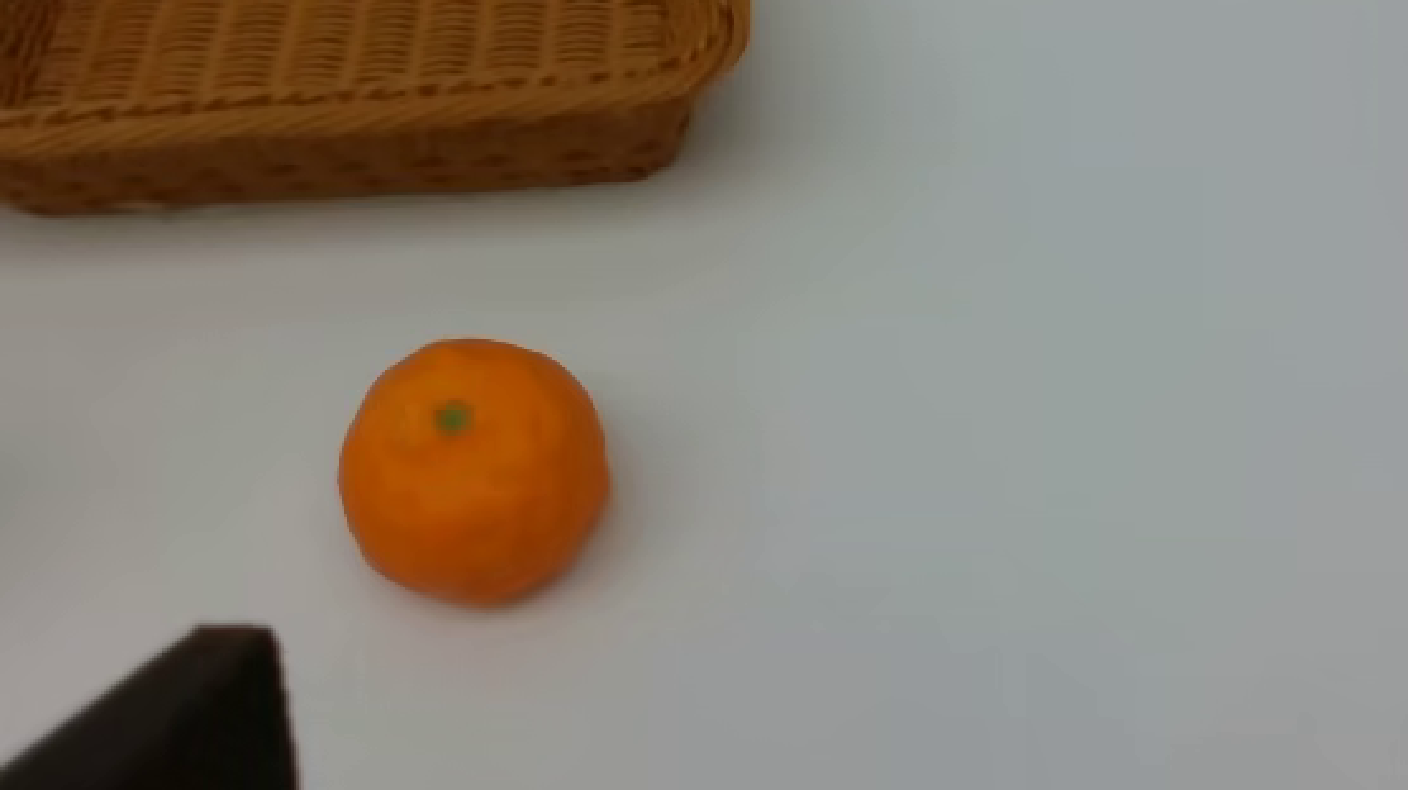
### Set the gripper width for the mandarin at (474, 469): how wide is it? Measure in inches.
2.9 in

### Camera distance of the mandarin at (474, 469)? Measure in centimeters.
41.1 cm

